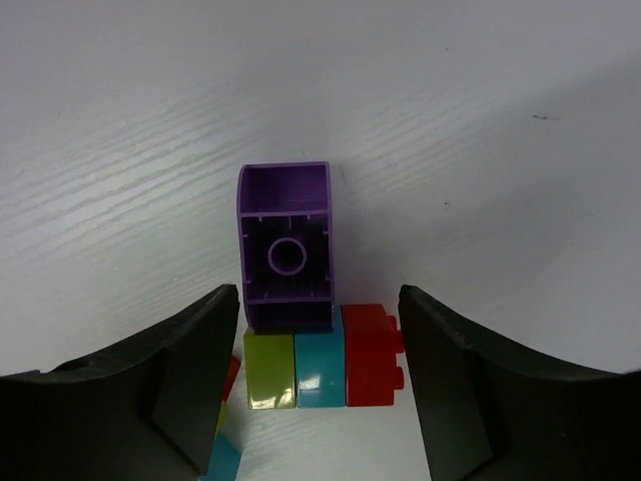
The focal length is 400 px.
Tell which is farther away: the surface at 308,148 or the surface at 431,342.
Answer:
The surface at 308,148.
Depth-wise, how much farther is the surface at 570,178 than the surface at 275,258, in cm?
Answer:
3.4 centimeters.
Is the surface at 444,58 at less than 30 centimeters from the camera? Yes or no?
Answer:
Yes.
What's the distance to the surface at 472,384 from the camera position, in cm?
Answer:
7.7 centimeters.
What distance separates the surface at 480,418 from the camera, in cm?
Answer:
7.4 centimeters.
